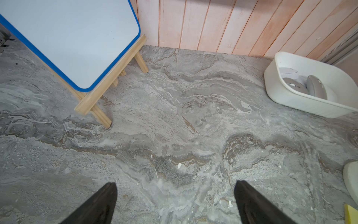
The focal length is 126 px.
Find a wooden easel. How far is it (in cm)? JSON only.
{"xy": [67, 38], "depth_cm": 18.6}
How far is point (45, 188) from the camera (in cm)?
22.0
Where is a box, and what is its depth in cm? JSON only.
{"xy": [302, 104], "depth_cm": 34.8}
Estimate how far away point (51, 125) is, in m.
0.27
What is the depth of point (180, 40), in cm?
43.5
